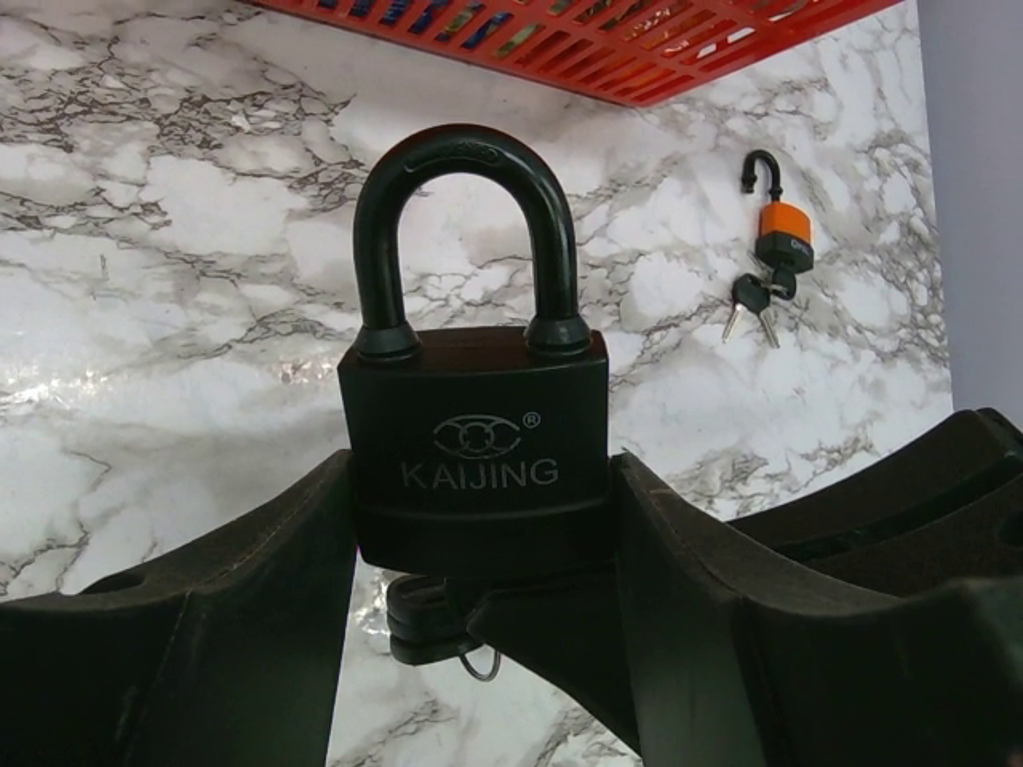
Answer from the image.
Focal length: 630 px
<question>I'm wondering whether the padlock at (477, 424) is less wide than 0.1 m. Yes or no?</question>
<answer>yes</answer>
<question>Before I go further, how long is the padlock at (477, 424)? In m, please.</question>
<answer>0.088</answer>
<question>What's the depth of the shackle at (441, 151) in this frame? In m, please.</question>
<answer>0.112</answer>
